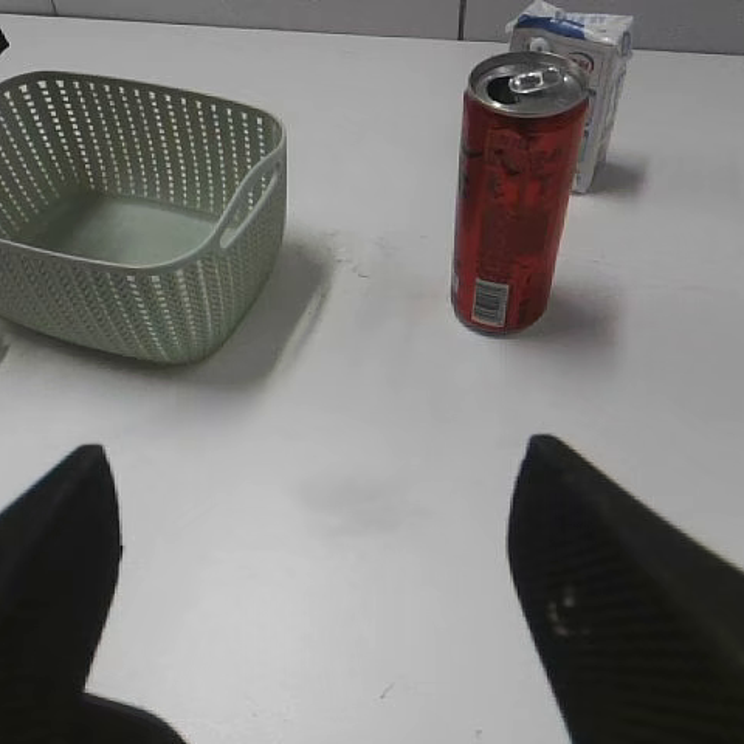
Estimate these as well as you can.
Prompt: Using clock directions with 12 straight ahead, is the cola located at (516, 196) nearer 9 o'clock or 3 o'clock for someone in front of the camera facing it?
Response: 9 o'clock.

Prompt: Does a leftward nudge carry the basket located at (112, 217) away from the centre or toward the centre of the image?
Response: Away from the centre.

